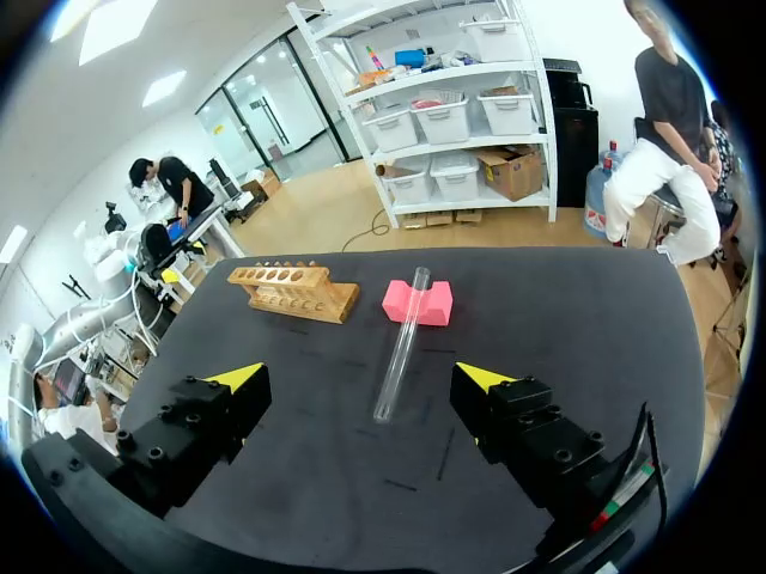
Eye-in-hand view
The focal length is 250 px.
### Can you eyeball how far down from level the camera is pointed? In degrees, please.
44°.

